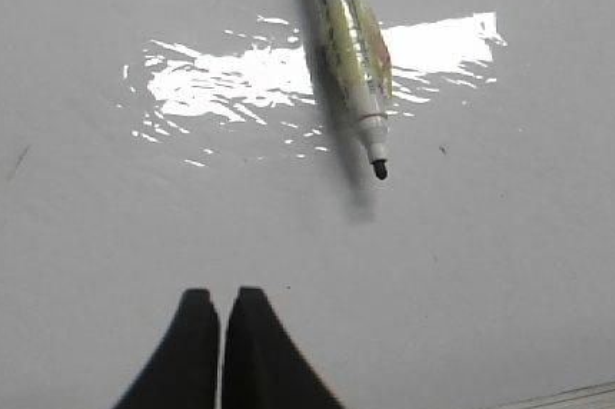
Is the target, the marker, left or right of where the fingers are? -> right
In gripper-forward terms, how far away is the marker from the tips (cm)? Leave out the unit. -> 19.4
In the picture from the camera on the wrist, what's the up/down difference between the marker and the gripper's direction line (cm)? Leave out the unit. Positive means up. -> +0.6
